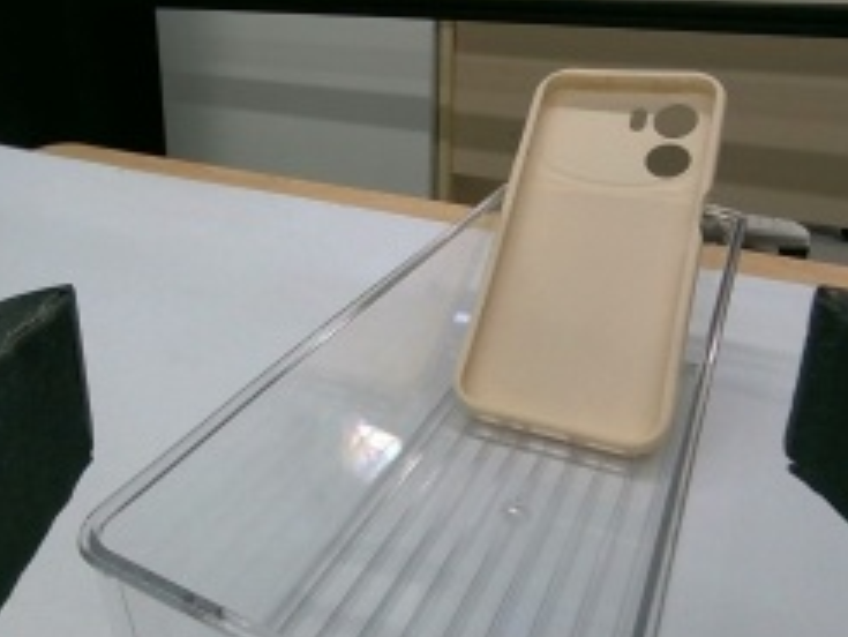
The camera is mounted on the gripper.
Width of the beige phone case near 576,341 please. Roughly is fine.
8 cm

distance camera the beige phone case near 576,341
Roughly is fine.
28 cm

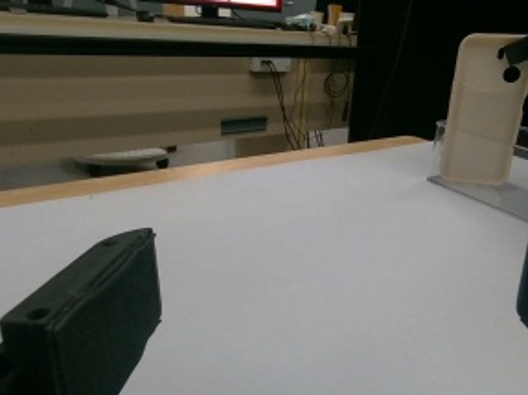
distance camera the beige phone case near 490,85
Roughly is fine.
46 cm

